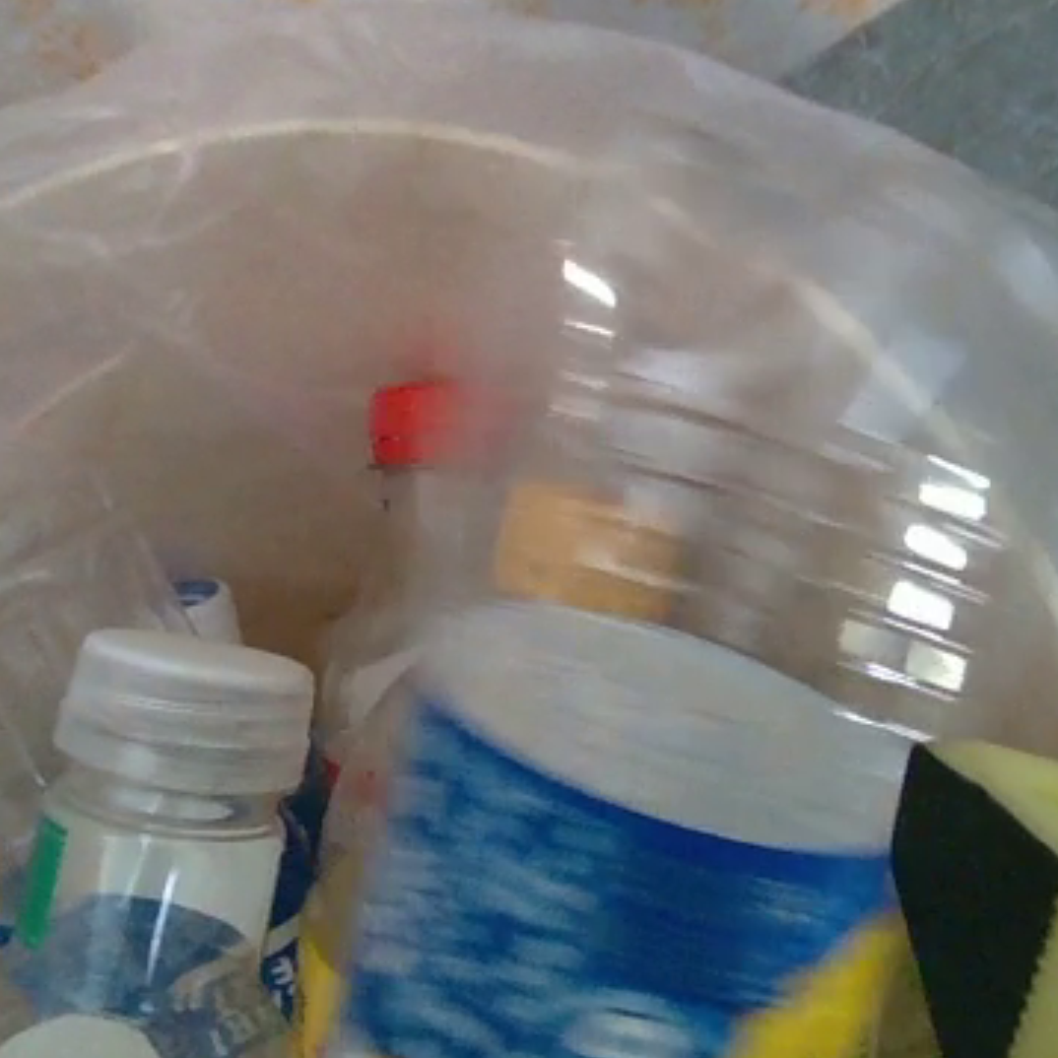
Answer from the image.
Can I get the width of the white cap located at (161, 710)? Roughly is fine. 2 cm
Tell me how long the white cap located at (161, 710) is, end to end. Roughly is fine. 4 cm
